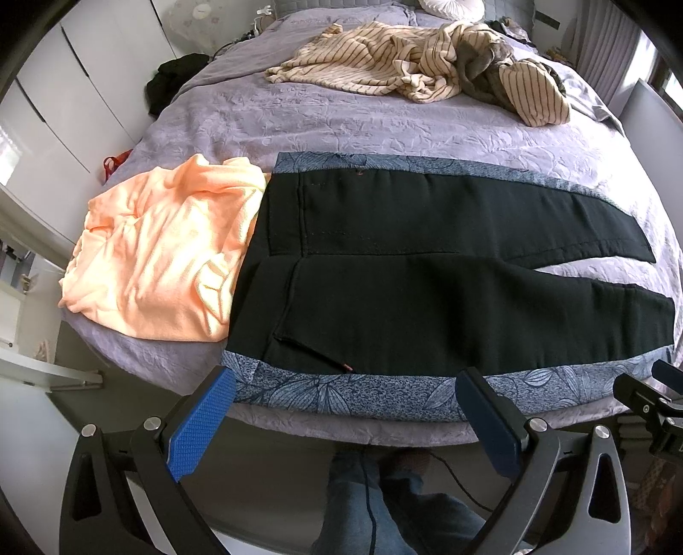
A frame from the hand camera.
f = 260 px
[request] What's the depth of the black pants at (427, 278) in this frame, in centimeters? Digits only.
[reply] 27.3
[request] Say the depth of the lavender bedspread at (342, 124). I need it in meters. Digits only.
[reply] 0.413
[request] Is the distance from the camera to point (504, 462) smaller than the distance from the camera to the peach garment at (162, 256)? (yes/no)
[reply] yes
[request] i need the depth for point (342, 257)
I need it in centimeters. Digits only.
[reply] 29.7
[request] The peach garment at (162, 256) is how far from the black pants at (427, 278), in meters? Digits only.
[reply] 0.359
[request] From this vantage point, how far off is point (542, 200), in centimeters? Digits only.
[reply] 31.8
